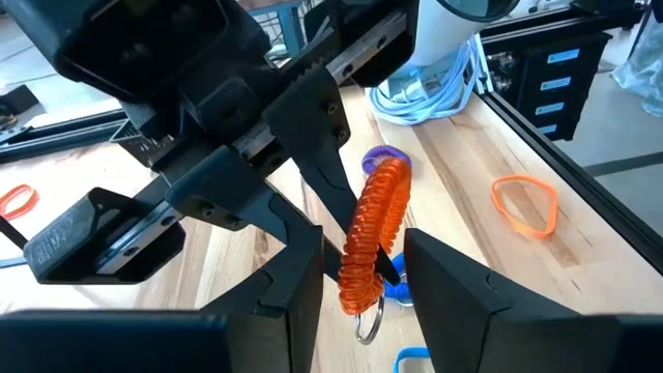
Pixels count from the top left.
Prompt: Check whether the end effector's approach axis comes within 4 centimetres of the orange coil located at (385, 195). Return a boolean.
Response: true

